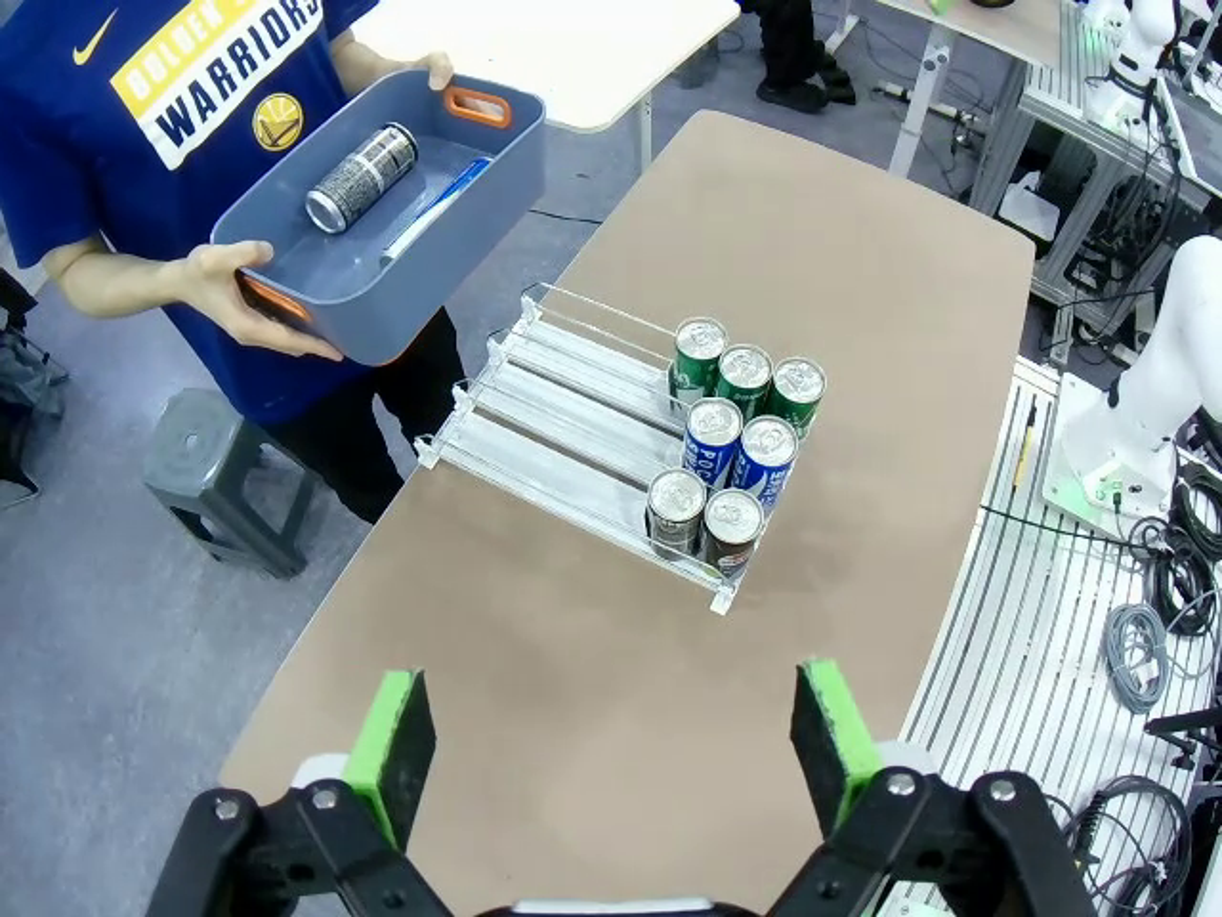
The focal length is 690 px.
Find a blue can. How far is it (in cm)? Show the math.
Position in the image: (770, 438)
Edge pixels: (737, 452), (790, 470)
Apparent span = √((790 − 737)² + (470 − 452)²) = 56 px
True span ≈ 5.1 cm
Depth = focal length × true span ÷ apparent span = 690 × 5.1 ÷ 56 = 62.8 cm
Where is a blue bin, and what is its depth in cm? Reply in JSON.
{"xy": [371, 295], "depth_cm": 48.9}
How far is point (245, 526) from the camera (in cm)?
141.8
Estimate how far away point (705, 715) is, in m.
0.636
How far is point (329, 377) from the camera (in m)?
0.874
